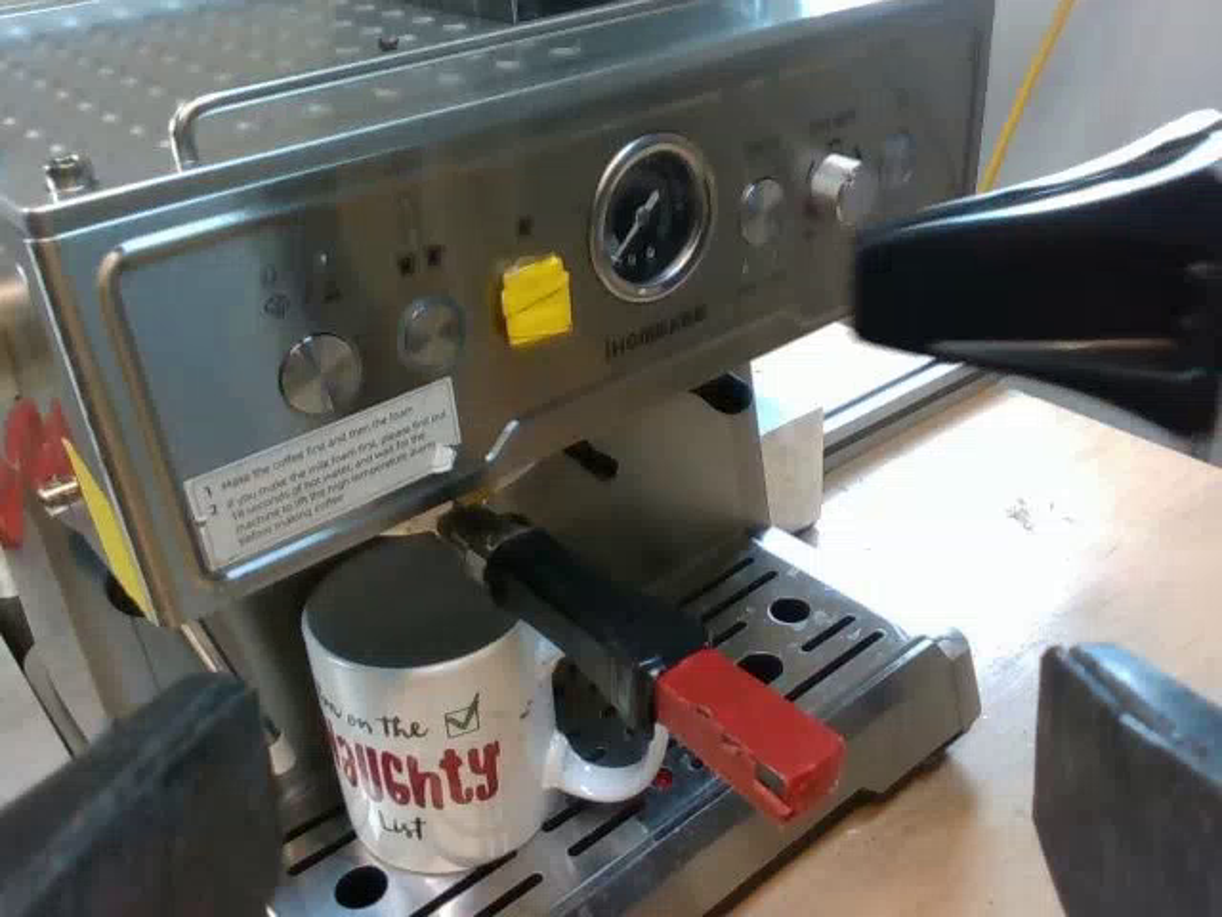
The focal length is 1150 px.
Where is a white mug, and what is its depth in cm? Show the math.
Location: (451, 749)
Edge pixels: (305, 612), (545, 813)
Apparent span = √((545 − 305)² + (813 − 612)²) = 313 px
True span ≈ 11.3 cm
Distance from the camera = focal length × true span / apparent span = 1150 × 11.3 / 313 = 41.5 cm
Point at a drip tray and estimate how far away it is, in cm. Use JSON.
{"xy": [669, 851], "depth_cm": 42.0}
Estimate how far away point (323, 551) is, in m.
0.287
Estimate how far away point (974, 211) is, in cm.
21.5
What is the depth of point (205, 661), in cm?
39.8
